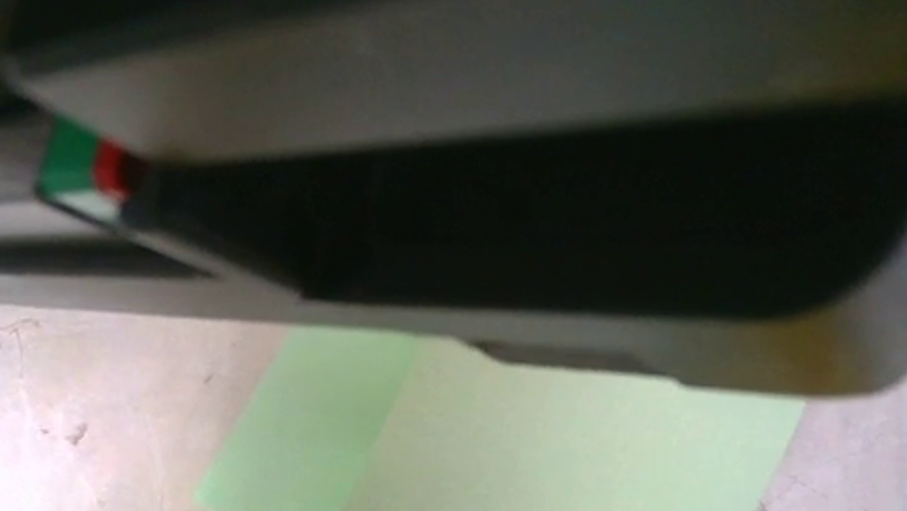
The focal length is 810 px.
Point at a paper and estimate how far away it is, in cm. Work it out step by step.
Location: (284, 475)
Opposite edges: (254, 397), (367, 455)
Apparent size = sqrt((367 - 254)**2 + (455 - 397)**2) = 127 px
Real size ~ 2.4 cm
Distance from the camera = focal length * real size / apparent size = 810 * 2.4 / 127 = 15.3 cm
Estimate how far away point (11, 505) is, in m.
0.145
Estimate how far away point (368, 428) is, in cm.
15.5
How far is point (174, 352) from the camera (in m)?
0.152
